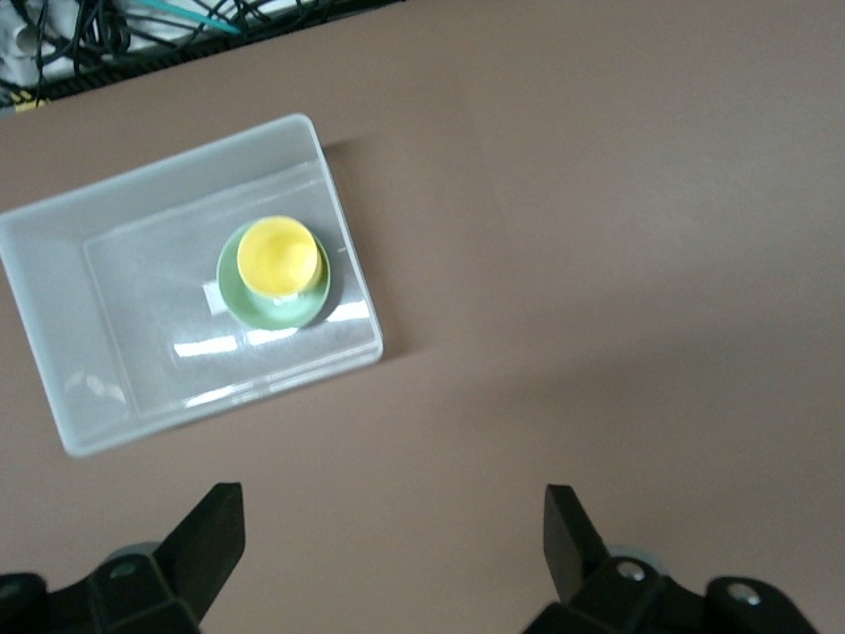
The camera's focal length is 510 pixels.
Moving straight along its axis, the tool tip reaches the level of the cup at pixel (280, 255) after 35.6cm.
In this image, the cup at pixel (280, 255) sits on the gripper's left.
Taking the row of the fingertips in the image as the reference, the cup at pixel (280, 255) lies above it.
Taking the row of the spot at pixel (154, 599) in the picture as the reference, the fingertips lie above it.
